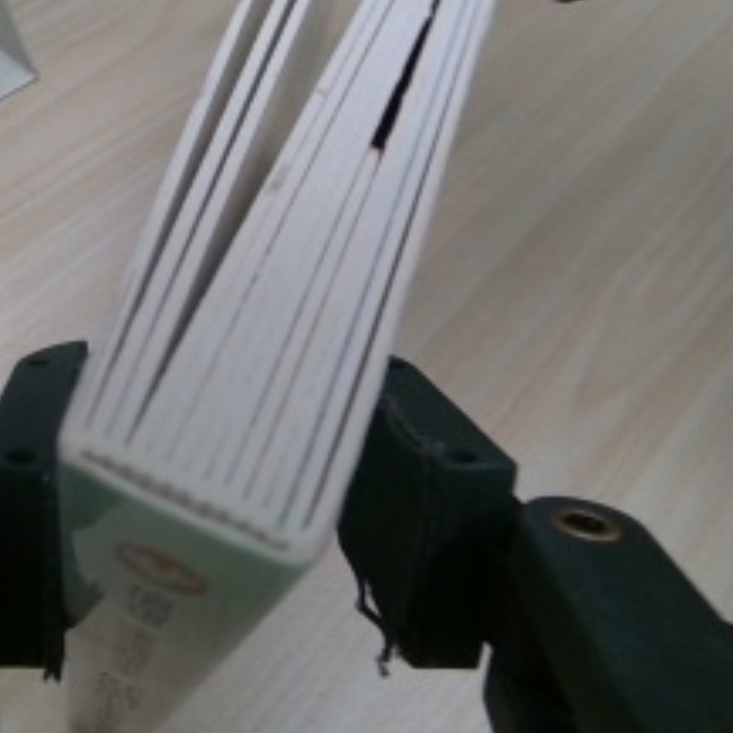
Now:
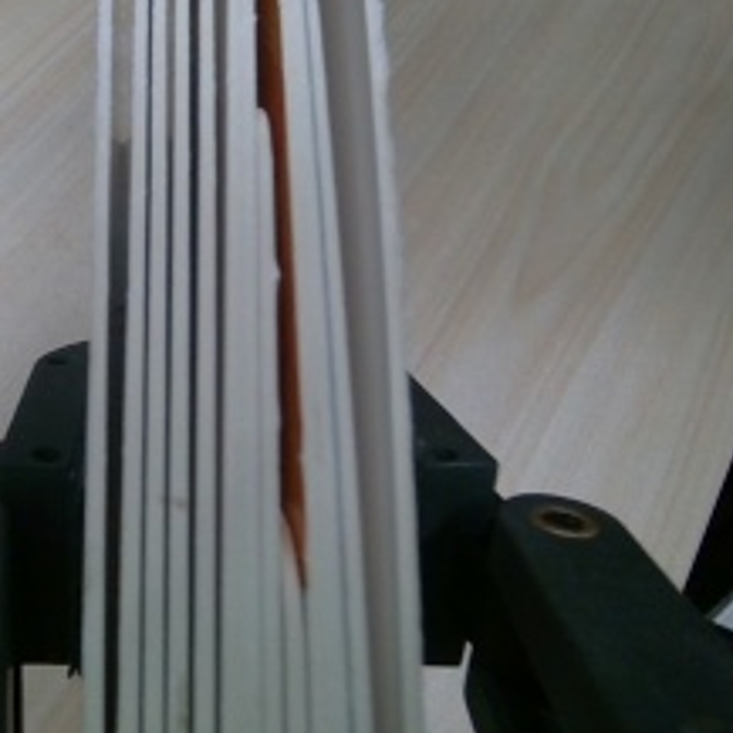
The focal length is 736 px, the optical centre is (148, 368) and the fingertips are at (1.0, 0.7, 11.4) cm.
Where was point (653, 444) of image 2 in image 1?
[713, 564]
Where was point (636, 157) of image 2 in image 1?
[703, 290]
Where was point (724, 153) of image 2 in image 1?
out of view
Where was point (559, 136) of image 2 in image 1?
[628, 260]
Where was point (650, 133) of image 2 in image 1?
[717, 272]
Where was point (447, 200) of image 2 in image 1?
[517, 301]
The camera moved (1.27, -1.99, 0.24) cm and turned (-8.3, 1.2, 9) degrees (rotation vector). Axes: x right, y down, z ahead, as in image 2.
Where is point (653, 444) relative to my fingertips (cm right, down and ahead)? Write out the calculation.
Same point in image 1: (713, 564)
Lens distortion: small
Without the rotation = (713, 564) rotated by (8.3, -1.2, -9) degrees = (693, 366)
Parallax in y = 366 - 444 = -78 px
Pixels from centre = 366 - 368 = -2 px
Depth = (focal length * move down - pixels from centre * move ahead) / parallax = (736 * (-1.99) - (-2) * 0.24) / (-78) = (-1464.64 - (-0.48)) / (-78) = -1464.16 / (-78) = 18.8 cm
Right of the camera: about 13.1 cm
Down from the camera: about 1.9 cm
From the fingertips = (right, down, depth) - fingertips = (13.1, 1.9, 18.8) - (1.0, 0.7, 11.4) = (12.1, 1.2, 7.4) cm
Would closing now pinch that exact spot? no
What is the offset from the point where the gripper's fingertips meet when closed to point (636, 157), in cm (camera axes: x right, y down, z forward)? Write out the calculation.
Same point in image 1: (703, 290)
Lens distortion: small
Without the rotation = (703, 290) rotated by (8.3, -1.2, -9) degrees = (670, 95)
Parallax in y = 95 - 157 = -62 px
Pixels from centre = 95 - 368 = -273 px
Depth = (focal length * move down - pixels from centre * move ahead) / parallax = (736 * (-1.99) - (-273) * 0.24) / (-62) = (-1464.64 - (-65.52)) / (-62) = -1399.12 / (-62) = 22.6 cm
Right of the camera: about 15.1 cm
Down from the camera: about -6.6 cm
From the fingertips = (right, down, depth) - fingertips = (15.1, -6.6, 22.6) - (1.0, 0.7, 11.4) = (14.1, -7.3, 11.2) cm
Would closing now pinch that exact spot? no
